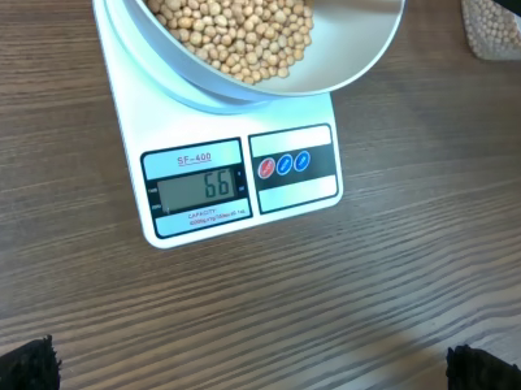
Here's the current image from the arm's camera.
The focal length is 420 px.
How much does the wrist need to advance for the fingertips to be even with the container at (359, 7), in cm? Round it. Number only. 22
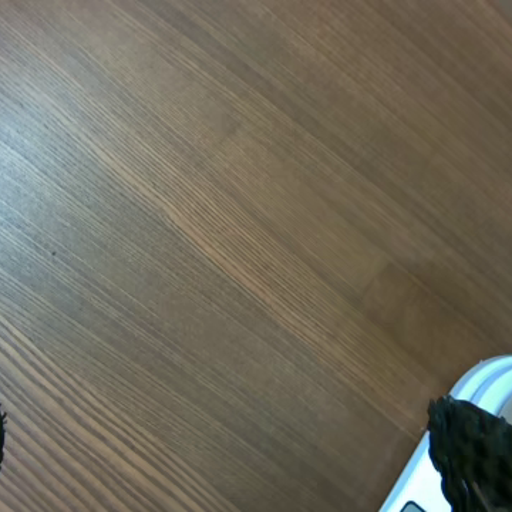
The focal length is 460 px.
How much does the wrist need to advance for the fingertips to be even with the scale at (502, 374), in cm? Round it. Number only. 21
